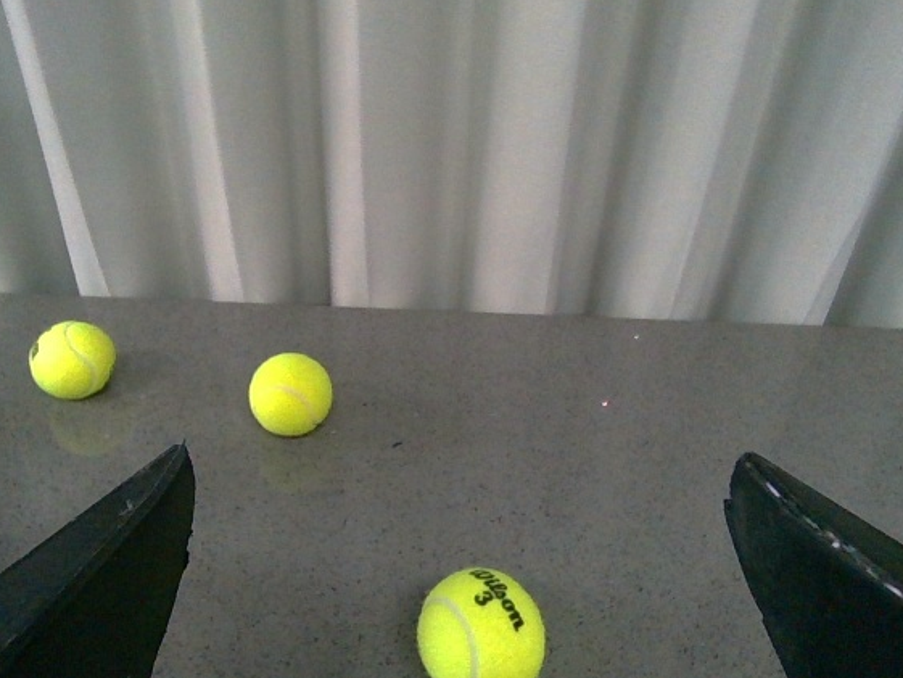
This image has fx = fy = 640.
Needed: the hand-frame displacement taking the fingertips to the ball at (480, 633).
right by 32 mm, then down by 220 mm, then forward by 120 mm

